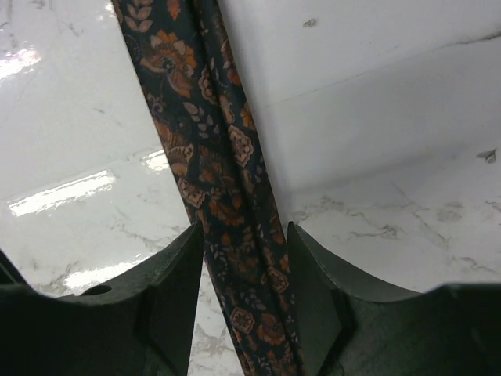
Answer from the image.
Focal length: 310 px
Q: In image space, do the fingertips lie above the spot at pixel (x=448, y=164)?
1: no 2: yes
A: 1
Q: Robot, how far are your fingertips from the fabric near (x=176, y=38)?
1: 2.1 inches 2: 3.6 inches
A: 2
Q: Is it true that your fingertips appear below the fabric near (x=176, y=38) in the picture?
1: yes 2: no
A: 1
